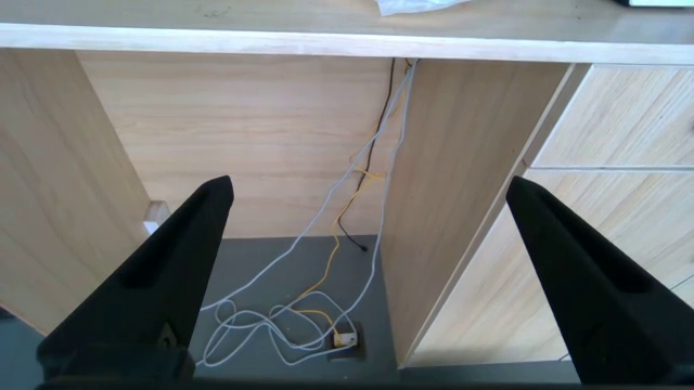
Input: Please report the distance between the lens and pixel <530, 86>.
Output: About 16.1 in.
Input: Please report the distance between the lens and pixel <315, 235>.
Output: About 53.0 in.
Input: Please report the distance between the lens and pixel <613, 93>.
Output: About 12.8 in.
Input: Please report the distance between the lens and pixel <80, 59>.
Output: About 32.3 in.
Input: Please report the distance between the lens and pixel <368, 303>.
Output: About 47.4 in.
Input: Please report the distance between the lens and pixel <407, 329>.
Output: About 38.1 in.
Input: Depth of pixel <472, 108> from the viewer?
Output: About 22.5 in.
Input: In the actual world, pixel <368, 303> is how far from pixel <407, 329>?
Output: About 9.9 in.
